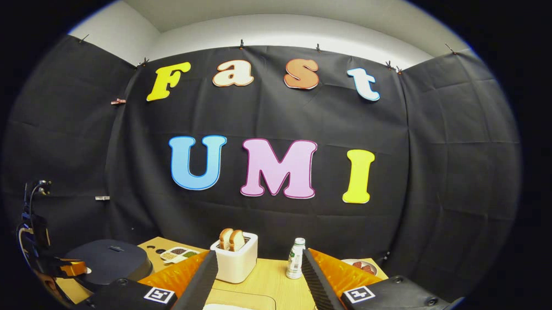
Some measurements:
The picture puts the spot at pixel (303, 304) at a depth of 0.355 m.
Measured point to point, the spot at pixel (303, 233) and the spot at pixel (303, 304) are 0.470 m apart.
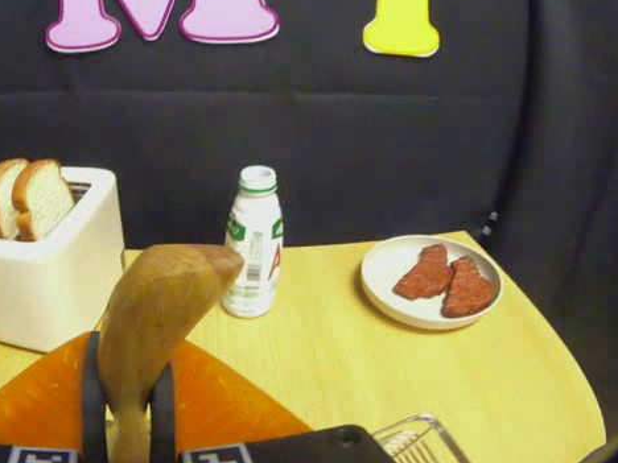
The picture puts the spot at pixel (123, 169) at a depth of 0.653 m.
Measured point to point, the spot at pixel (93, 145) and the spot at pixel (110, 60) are 0.168 m apart.
